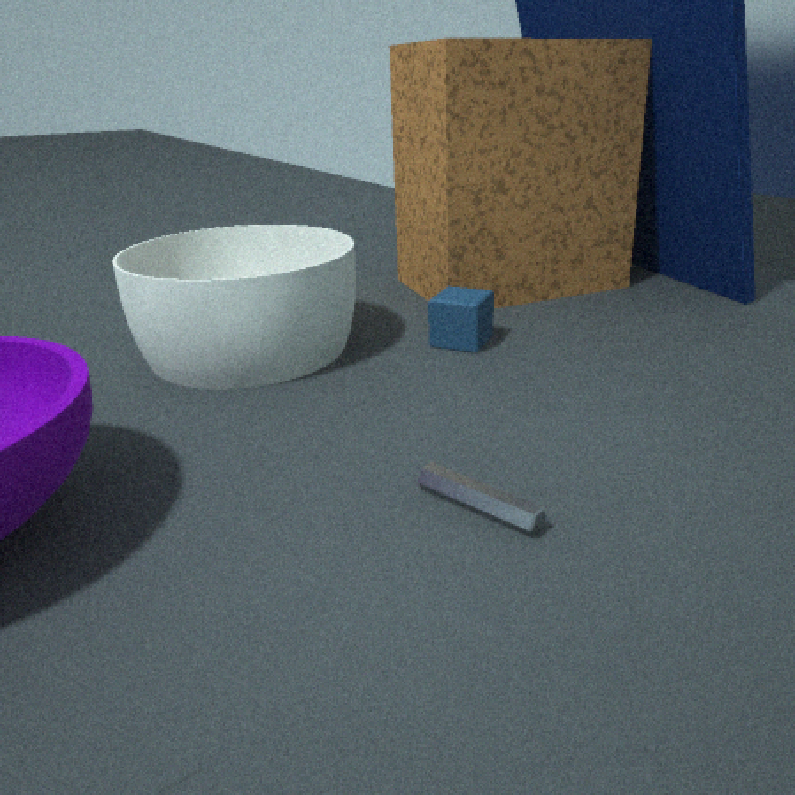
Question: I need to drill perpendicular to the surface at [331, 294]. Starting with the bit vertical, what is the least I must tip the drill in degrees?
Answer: Around 87°.

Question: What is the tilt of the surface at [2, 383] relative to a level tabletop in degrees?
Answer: Around 71°.

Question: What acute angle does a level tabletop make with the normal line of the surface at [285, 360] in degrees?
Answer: Around 15°.

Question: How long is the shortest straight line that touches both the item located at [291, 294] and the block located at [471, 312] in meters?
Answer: Around 0.03 m.

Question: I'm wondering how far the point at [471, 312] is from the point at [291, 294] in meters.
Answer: Around 0.07 m.

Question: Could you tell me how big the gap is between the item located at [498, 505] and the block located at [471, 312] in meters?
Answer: Around 0.09 m.

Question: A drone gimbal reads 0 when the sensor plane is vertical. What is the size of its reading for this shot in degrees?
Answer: Around 26°.

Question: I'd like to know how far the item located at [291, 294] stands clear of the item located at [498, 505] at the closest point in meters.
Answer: Around 0.08 m.

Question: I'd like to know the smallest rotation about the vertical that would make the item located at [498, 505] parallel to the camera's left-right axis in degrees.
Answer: Around 41°.

